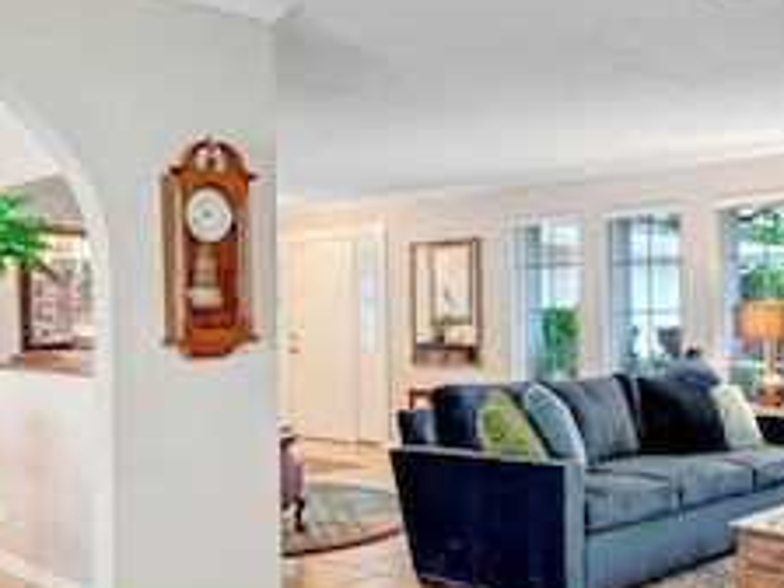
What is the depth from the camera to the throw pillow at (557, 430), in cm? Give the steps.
Edges: (535, 383), (583, 467)
Real size across the view ≈ 44.5 cm
Apparent size = √((583 - 535)² + (467 - 383)²) = 97 px
Focal length ≈ 1040 px
Distance = focal length × real size / apparent size = 1040 × 44.5 / 97 = 477.1 cm
